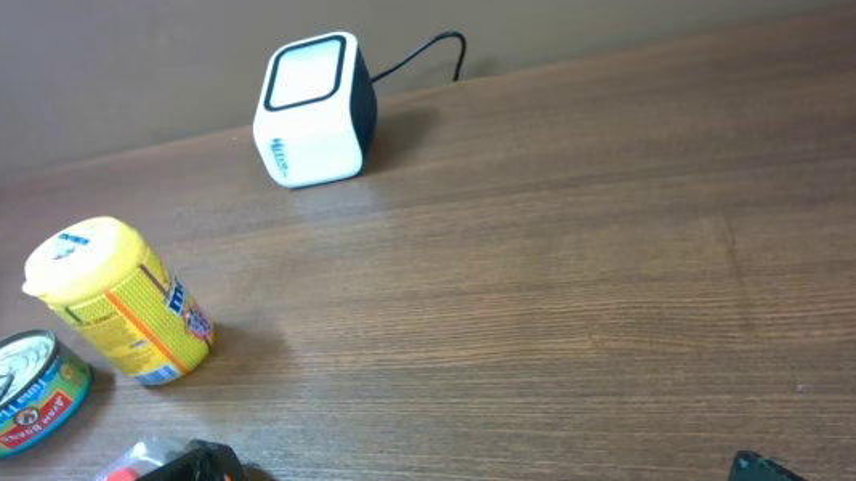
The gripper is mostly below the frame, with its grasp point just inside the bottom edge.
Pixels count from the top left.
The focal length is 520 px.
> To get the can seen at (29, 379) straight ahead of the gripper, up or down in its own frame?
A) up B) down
B
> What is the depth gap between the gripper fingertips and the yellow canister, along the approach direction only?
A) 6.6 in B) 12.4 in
A
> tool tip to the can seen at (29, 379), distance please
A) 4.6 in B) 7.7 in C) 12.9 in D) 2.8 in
C
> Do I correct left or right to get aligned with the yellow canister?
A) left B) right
A
